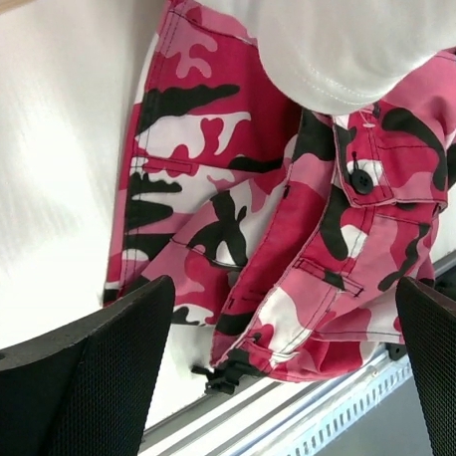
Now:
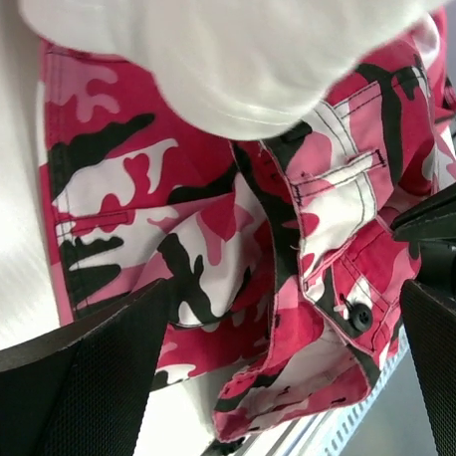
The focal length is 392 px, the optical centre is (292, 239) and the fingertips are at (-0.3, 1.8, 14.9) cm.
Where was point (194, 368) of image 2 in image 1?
[211, 316]
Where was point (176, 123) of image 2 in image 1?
[254, 100]
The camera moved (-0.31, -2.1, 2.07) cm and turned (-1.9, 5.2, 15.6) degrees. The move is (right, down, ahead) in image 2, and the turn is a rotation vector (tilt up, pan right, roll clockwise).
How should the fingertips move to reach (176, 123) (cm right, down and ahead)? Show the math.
Match in image 1: (254, 100)
Lens distortion: small
Without the rotation = (254, 100) rotated by (1.9, -5.2, -15.6) degrees = (178, 104)
Parallax in y = 104 - 123 = -19 px
Pixels from centre = 104 - 239 = -135 px
Depth = (focal length × move down - pixels from centre × move ahead) / parallax = (392 × (-2.1) - (-135) × 2.07) / (-19) = (-823.2 - (-279.45)) / (-19) = -543.75 / (-19) = 28.6 cm
Right of the camera = (x - centre x) × depth / focal length = (176 - 292) × 28.6 / 392 = -8.5 cm
Down from the camera = (y - centre y) × depth / focal length = (123 - 239) × 28.6 / 392 = -8.5 cm
From the fingertips = (right, down, depth) - fingertips = (-8.5, -8.5, 28.6) - (-0.3, 1.8, 14.9) = (-8.2, -10.3, 13.7) cm
Between the fingers? no
